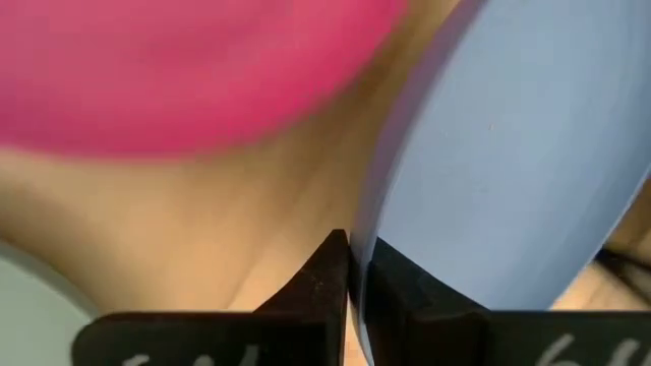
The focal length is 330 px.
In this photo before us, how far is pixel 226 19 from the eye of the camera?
0.109 meters

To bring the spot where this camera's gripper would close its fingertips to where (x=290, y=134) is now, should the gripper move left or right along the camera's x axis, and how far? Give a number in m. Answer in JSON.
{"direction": "left", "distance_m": 0.024}

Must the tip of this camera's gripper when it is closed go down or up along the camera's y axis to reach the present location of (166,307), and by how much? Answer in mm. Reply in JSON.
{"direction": "down", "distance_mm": 33}

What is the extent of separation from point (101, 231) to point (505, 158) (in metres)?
0.159

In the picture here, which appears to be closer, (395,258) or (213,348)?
(213,348)

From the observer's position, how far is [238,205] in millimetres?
136

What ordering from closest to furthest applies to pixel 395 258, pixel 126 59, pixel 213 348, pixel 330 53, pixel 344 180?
1. pixel 213 348
2. pixel 395 258
3. pixel 126 59
4. pixel 330 53
5. pixel 344 180

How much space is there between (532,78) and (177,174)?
0.453 feet

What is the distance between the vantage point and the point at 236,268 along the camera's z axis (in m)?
0.144

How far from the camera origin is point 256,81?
116 millimetres

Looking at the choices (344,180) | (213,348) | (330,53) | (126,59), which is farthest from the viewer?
(344,180)

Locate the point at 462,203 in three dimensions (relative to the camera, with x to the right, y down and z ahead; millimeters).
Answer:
(56, 8, 134)

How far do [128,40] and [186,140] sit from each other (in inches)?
1.37

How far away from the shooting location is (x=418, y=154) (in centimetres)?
11.1

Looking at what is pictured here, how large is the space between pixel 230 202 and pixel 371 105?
0.074 metres

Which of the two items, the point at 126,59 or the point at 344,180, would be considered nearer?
the point at 126,59

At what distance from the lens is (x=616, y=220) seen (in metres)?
0.169

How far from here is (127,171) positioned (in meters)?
0.118

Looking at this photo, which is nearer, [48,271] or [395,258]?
[395,258]

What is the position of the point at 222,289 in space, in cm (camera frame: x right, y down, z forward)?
(-4.5, 4.6, 14.4)

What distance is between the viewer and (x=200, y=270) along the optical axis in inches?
5.45

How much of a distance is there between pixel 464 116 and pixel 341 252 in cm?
6.7

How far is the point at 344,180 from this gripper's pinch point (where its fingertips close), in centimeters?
4.6

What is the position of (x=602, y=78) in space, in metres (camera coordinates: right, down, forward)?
(0.119, -0.045, 0.139)

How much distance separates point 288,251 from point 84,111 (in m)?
0.093

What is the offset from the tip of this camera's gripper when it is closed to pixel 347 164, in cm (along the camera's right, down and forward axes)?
(0.0, -2.8, 4.0)

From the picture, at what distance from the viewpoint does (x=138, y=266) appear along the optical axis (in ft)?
0.423
